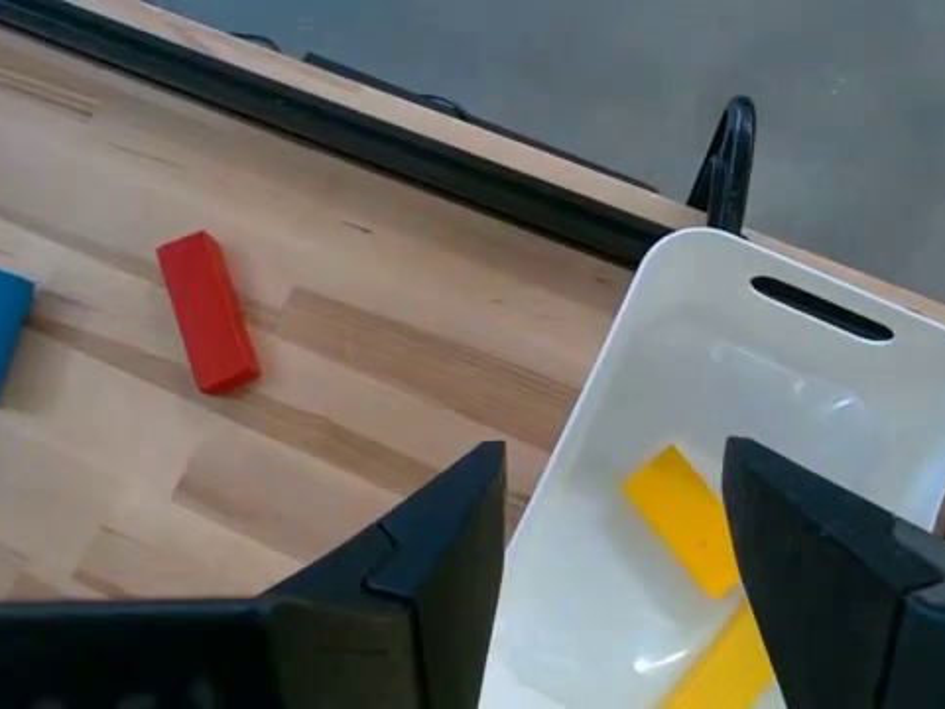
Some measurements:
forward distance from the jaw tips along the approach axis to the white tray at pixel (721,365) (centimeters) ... 19.1
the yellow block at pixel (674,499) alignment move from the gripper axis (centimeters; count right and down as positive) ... [+4.0, +10.2]
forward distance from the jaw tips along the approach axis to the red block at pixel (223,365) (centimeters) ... 17.8
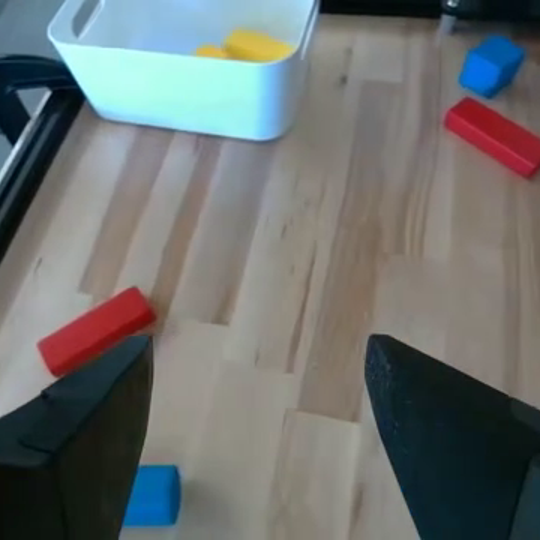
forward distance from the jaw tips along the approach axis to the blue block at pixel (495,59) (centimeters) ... 30.9
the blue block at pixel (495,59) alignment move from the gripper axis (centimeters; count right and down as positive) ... [+19.8, -8.5]
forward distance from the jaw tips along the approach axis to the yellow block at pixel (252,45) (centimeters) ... 37.1
